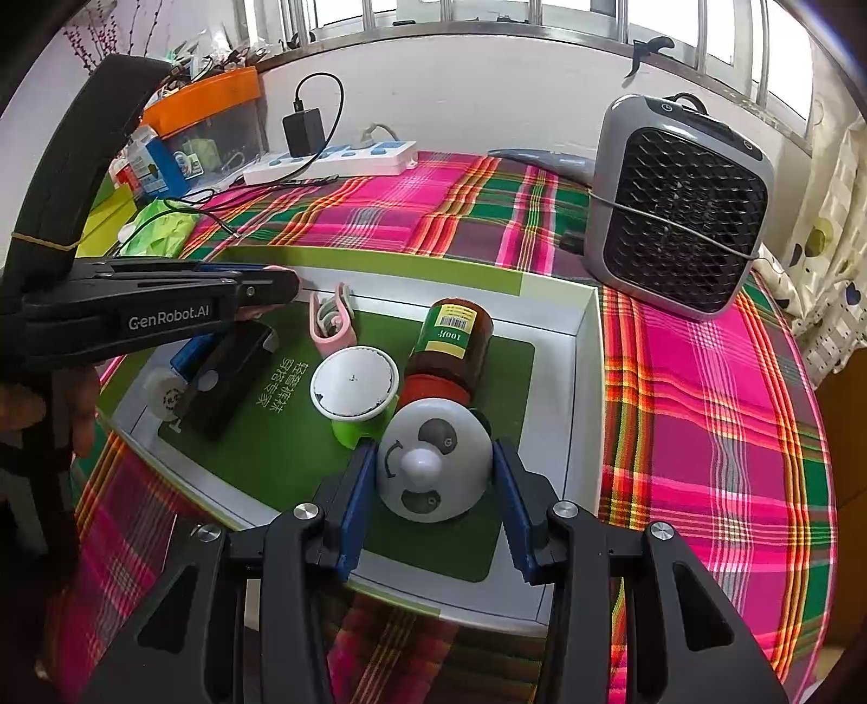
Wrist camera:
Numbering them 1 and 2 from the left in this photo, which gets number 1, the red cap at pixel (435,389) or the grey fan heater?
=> The red cap.
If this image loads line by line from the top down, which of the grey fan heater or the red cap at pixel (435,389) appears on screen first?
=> The grey fan heater.
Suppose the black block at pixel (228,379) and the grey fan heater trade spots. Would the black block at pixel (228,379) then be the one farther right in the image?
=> Yes.
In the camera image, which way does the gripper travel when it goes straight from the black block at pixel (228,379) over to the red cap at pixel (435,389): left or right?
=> Right.
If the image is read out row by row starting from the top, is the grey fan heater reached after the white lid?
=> No.
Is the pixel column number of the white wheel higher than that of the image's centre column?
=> No.
